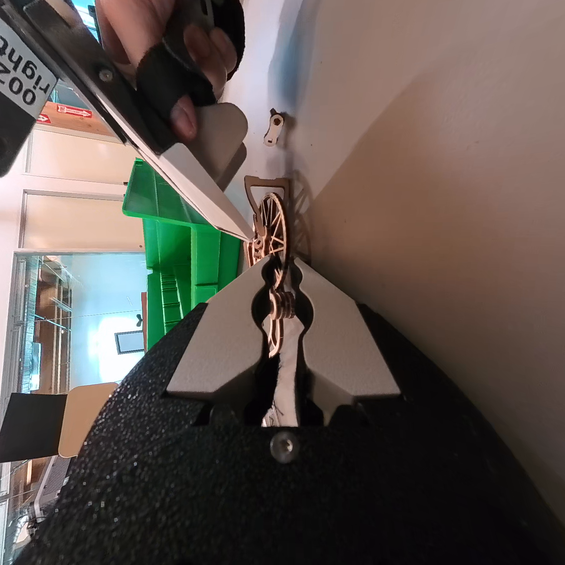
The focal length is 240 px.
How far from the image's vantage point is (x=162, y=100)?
0.395 feet

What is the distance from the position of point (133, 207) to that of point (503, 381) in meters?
0.247

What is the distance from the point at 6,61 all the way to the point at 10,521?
14.653ft

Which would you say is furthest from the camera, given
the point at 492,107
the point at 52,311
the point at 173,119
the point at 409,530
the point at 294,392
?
the point at 52,311

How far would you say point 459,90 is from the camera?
6.8cm

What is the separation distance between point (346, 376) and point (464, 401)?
3.6cm

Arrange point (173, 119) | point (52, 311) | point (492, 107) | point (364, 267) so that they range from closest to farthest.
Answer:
point (492, 107) → point (364, 267) → point (173, 119) → point (52, 311)

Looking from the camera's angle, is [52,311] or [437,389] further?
[52,311]

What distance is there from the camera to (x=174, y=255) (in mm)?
497

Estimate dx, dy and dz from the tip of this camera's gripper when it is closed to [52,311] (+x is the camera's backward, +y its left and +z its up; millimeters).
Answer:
(-3097, 3149, -412)

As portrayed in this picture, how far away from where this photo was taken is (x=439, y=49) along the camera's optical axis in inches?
2.84

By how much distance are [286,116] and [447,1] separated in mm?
102

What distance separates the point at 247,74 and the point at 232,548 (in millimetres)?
288

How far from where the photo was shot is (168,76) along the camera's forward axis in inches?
4.67

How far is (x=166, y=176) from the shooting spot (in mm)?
160

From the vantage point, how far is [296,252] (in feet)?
0.504

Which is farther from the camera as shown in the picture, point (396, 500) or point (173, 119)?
point (173, 119)

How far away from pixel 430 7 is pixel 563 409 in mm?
117

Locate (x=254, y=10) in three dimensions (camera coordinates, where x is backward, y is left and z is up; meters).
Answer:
(-0.188, 0.022, 0.215)

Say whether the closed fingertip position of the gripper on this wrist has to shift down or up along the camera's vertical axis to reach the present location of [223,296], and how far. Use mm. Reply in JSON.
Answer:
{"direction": "down", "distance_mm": 21}

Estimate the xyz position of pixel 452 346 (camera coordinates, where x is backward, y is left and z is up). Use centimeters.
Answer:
(-7.4, -5.3, -2.0)

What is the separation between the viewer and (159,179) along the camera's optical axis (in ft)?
0.963

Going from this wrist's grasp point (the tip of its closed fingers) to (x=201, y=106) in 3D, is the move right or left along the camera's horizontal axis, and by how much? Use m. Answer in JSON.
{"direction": "left", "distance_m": 0.047}

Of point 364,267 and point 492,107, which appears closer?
point 492,107

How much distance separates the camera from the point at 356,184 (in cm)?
10.5

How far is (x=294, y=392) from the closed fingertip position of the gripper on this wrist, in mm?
96

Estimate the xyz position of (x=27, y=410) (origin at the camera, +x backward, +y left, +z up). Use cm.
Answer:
(-112.5, 121.0, -60.7)
